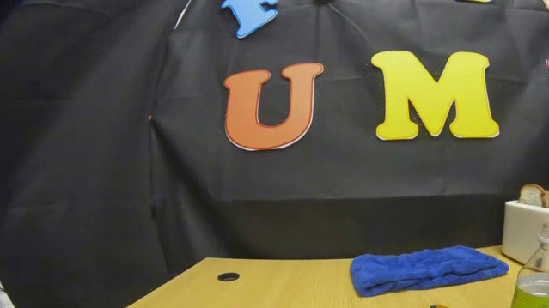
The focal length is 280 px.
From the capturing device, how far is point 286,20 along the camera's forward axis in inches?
32.30

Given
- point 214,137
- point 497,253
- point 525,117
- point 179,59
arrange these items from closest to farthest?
1. point 497,253
2. point 525,117
3. point 214,137
4. point 179,59

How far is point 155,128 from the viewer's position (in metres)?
0.860

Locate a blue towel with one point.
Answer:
(426, 268)

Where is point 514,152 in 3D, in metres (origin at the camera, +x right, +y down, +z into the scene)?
(0.584, -0.035, 0.495)

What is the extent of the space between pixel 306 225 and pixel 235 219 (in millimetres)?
200

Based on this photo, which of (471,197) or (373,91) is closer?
(471,197)

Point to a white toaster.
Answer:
[542, 227]

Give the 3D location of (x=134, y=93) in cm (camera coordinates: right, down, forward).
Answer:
(-47.9, -24.1, 81.8)

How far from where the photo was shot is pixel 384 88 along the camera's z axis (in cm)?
65.4

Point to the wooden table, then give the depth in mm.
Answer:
(321, 298), 424 mm

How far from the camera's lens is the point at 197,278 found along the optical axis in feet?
1.875

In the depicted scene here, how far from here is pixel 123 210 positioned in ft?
2.371

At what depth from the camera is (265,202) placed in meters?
0.704

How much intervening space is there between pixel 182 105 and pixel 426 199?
30.68 inches

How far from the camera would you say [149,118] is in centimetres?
85.9

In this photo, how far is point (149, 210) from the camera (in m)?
0.793

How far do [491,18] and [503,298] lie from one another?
89.8 cm

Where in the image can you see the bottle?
(542, 289)

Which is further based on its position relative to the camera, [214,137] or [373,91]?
[214,137]

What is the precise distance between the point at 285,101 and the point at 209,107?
0.246m
